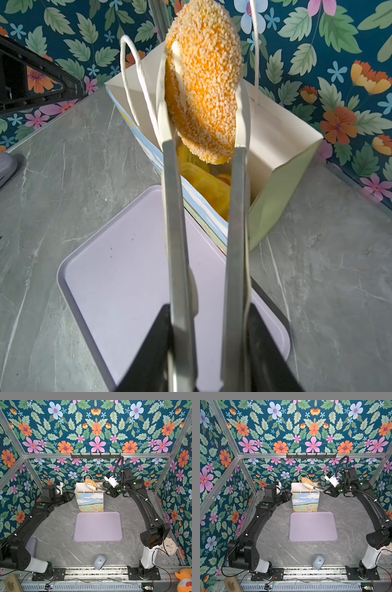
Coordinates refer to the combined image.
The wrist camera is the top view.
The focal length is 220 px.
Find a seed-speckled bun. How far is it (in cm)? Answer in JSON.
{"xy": [202, 77], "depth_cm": 13.4}
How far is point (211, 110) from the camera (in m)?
0.142
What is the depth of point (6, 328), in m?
0.411
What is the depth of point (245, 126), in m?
0.136
